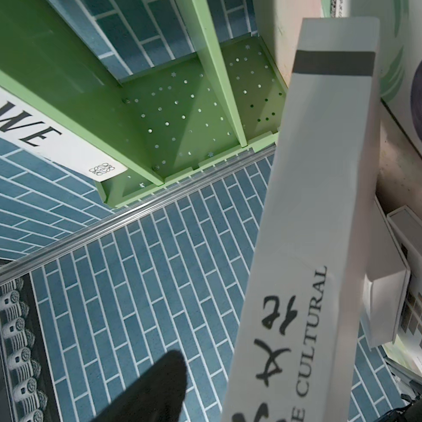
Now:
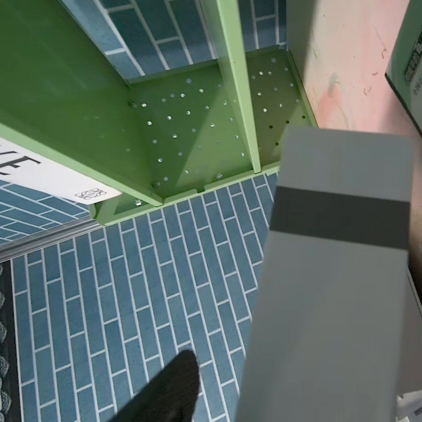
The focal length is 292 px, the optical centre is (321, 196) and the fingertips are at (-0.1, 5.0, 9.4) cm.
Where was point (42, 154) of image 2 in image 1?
[63, 124]
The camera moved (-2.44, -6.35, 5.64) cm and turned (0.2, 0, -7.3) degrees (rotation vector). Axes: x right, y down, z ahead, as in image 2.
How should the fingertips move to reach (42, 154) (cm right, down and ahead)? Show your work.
Same point in image 1: (63, 124)
Lens distortion: small
Without the rotation = (63, 124) rotated by (-0.2, 0, 7.3) degrees = (74, 93)
Parallax in y = 93 - 154 = -61 px
Pixels from centre = 93 - 196 = -103 px
Depth = (focal length * move down - pixels from centre * move ahead) / parallax = (292 * (-6.35) - (-103) * 5.64) / (-61) = (-1854.2 - (-580.92)) / (-61) = -1273.28 / (-61) = 20.9 cm
Right of the camera ≈ -20.1 cm
Down from the camera ≈ -2.8 cm
From the fingertips = (right, down, depth) - fingertips = (-20.1, -2.8, 20.9) - (-0.1, 5.0, 9.4) = (-20.0, -7.8, 11.5) cm
Between the fingers? no
